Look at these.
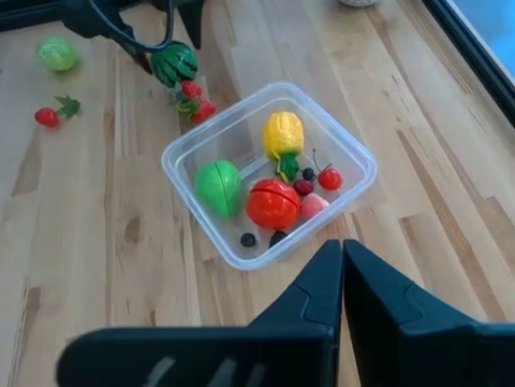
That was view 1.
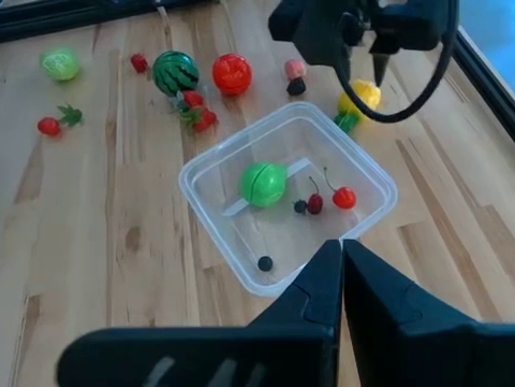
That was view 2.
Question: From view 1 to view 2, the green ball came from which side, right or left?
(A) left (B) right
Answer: (A)

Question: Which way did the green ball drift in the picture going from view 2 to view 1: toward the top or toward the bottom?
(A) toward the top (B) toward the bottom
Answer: (A)

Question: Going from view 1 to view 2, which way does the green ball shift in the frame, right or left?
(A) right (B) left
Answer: (A)

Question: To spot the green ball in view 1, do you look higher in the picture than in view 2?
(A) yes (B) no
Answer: (A)

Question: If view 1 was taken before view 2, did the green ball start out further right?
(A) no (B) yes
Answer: (A)

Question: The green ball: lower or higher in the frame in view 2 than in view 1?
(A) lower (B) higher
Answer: (A)

